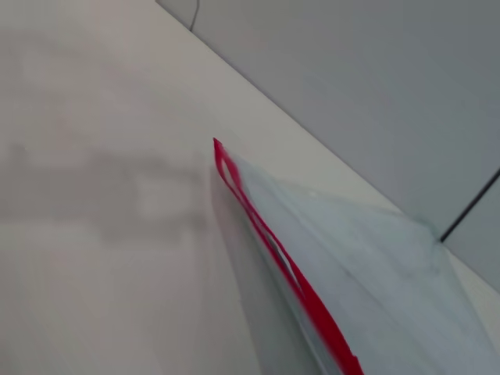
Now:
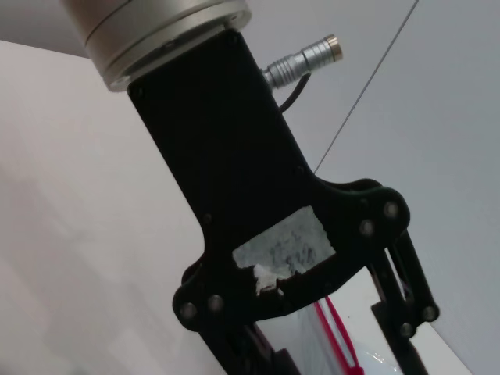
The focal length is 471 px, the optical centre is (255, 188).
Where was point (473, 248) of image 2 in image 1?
[364, 60]
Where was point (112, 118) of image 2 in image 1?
out of view
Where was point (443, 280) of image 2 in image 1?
[339, 101]
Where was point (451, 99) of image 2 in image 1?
out of view
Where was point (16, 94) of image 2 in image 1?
out of view
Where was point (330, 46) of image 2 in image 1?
moved
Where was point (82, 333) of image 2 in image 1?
out of view
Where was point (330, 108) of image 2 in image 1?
out of view
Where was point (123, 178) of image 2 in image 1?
out of view
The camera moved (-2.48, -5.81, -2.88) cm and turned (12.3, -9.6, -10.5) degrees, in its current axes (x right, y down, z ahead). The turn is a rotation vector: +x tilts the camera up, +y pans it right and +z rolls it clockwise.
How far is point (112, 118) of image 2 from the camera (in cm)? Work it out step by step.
Same point in image 1: out of view, so can't triangulate
Depth ≈ 53.4 cm
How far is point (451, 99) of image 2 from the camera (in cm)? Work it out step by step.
Same point in image 1: out of view, so can't triangulate
Depth ≈ 48.5 cm
